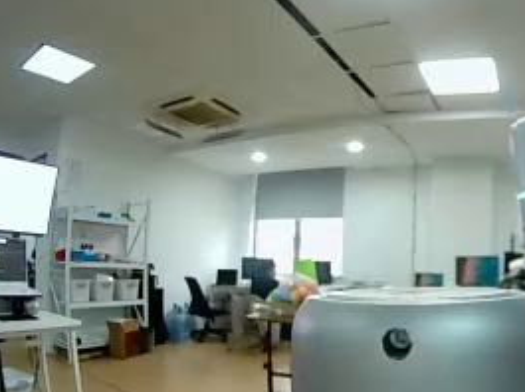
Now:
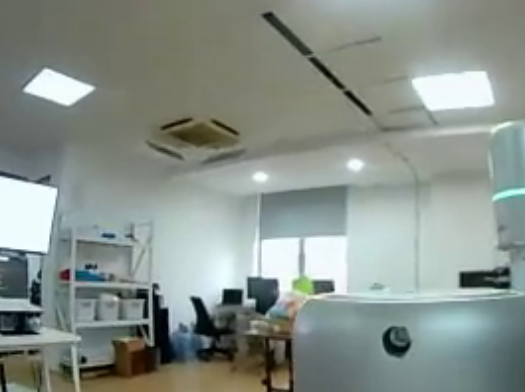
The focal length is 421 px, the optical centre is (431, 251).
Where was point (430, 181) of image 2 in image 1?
[430, 164]
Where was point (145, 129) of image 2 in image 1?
[144, 107]
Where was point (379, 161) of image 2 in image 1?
[379, 143]
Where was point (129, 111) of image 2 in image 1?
[129, 89]
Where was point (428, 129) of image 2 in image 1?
[431, 113]
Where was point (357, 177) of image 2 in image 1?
[356, 159]
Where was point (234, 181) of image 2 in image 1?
[232, 160]
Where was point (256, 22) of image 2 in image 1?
[264, 2]
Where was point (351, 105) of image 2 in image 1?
[355, 87]
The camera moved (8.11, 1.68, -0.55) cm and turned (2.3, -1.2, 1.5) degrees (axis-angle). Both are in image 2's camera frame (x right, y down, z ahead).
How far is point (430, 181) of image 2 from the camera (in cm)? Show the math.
In image 1: (430, 164)
Lens distortion: small
With the camera's turn undone = (430, 164) rotated by (-2.3, 1.2, -1.5) degrees = (437, 181)
Disparity in x = 437 - 430 = 7 px, too small to triangulate
Depth ~ 553.2 cm
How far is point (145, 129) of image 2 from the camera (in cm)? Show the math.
In image 1: (144, 107)
Lens distortion: too large to triangulate
Depth ~ 352.3 cm
